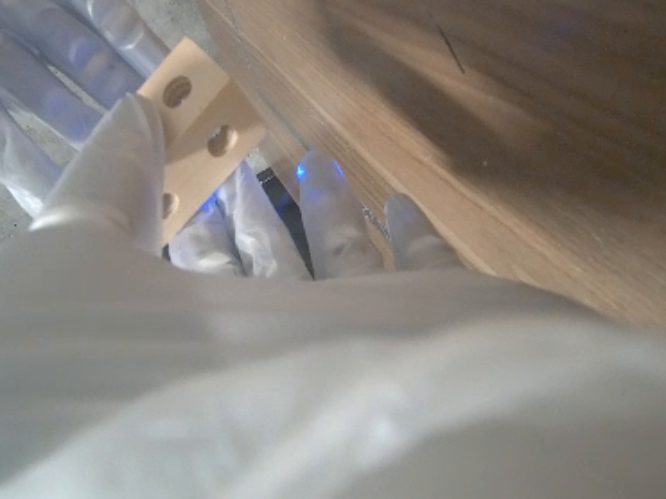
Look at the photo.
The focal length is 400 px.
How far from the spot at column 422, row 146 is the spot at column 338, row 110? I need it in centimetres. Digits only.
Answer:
10.6
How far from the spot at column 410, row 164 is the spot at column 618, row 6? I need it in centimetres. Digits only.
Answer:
15.0
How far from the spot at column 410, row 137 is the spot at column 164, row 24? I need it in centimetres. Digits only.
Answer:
59.2
